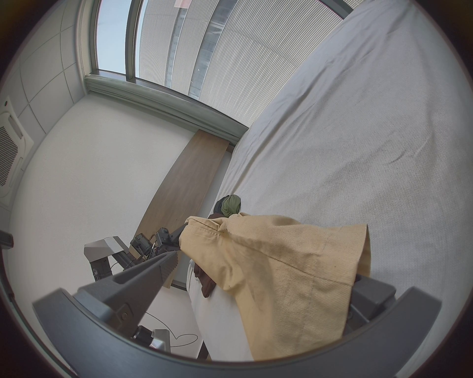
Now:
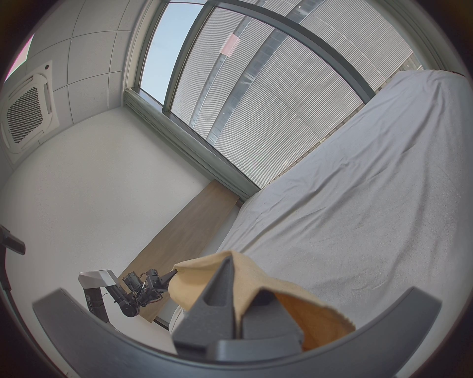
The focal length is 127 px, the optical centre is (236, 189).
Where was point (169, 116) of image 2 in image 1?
[135, 81]
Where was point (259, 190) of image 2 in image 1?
[249, 128]
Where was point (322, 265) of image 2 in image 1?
[329, 153]
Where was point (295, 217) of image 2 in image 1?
[285, 127]
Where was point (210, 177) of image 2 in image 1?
[193, 128]
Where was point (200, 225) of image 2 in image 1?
[194, 177]
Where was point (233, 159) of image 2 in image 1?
[213, 102]
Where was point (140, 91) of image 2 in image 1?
[100, 71]
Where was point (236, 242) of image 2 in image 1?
[231, 182]
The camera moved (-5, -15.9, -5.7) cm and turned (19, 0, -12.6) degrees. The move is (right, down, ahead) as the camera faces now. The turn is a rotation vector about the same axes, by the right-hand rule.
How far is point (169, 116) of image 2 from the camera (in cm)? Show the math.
Same point in image 1: (135, 81)
Lens distortion: too large to triangulate
Depth by eye ≈ 146.1 cm
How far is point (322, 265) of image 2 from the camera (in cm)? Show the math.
Same point in image 1: (329, 153)
Lens distortion: too large to triangulate
Depth by eye ≈ 26.2 cm
